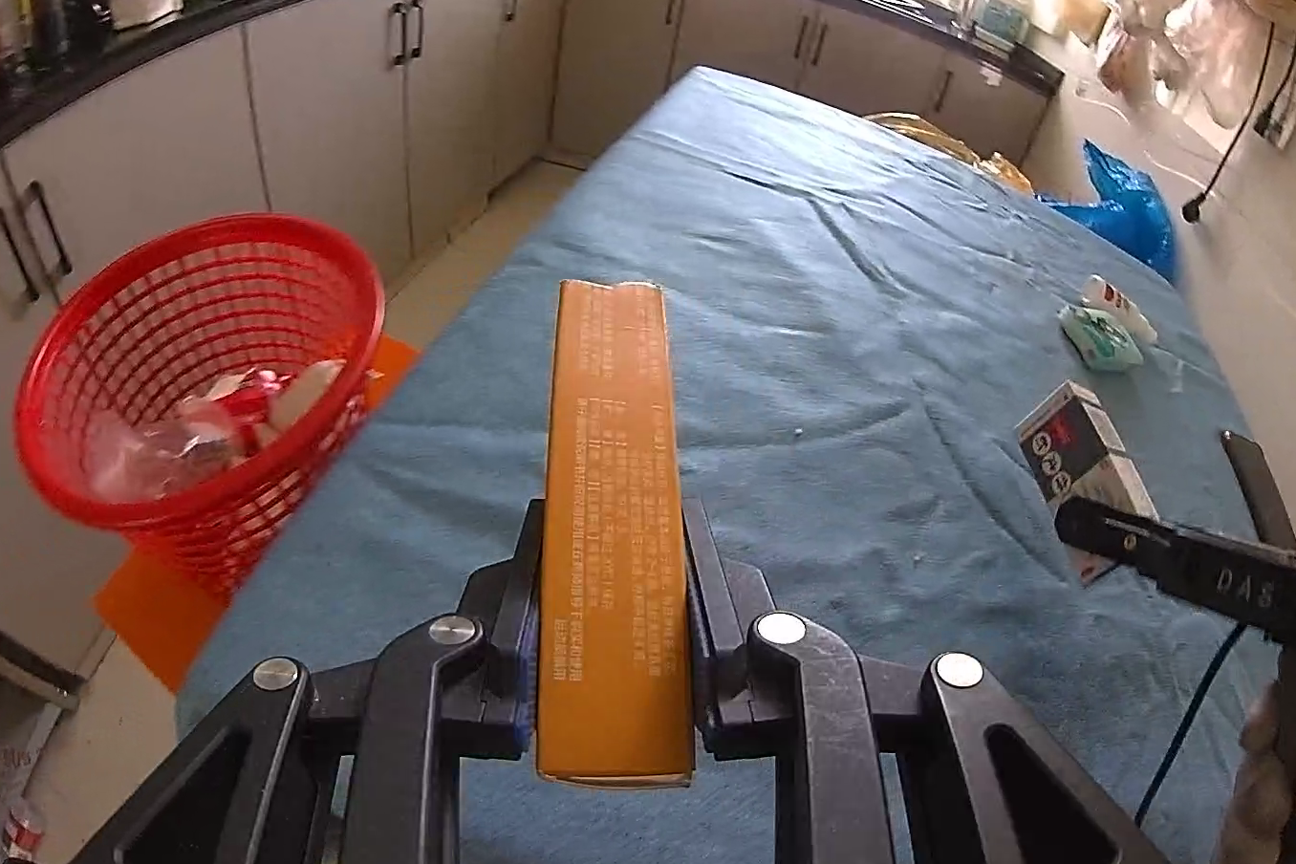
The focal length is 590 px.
From the point of view of a person staring straight into this camera, is the red basket at x=190, y=378 toward their left or right?
right
If the left and right halves of the photo were swapped, would the part of the red basket at x=190, y=378 end up in the left half?
no
